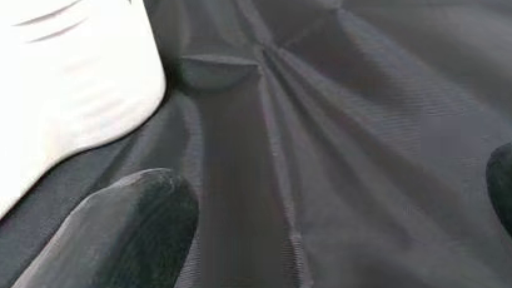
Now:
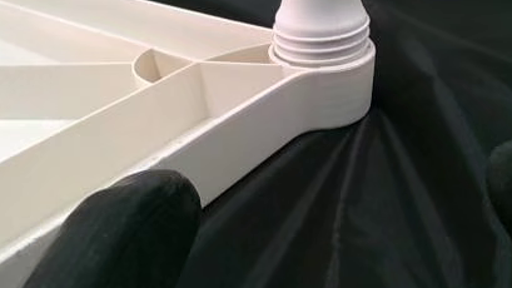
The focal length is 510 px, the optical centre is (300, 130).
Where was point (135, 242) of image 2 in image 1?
on the gripper
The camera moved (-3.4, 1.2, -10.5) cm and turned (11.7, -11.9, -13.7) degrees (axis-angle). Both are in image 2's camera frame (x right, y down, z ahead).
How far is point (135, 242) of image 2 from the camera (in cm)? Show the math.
Match in image 1: it moves with the camera, so can't triangulate
Depth by eye ~ 7.3 cm
